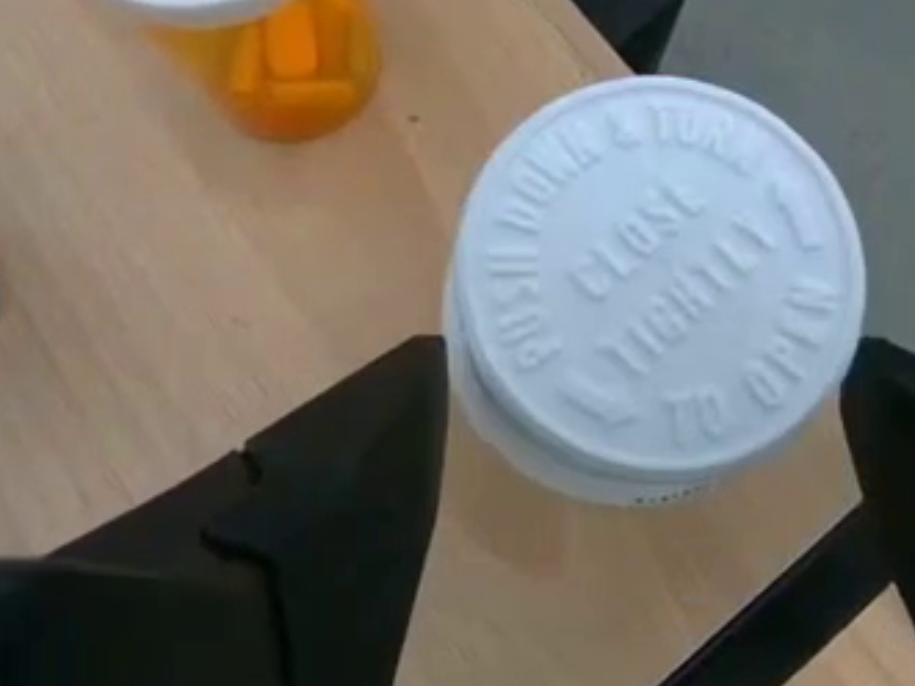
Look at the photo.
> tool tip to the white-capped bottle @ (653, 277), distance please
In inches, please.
0.8 inches.
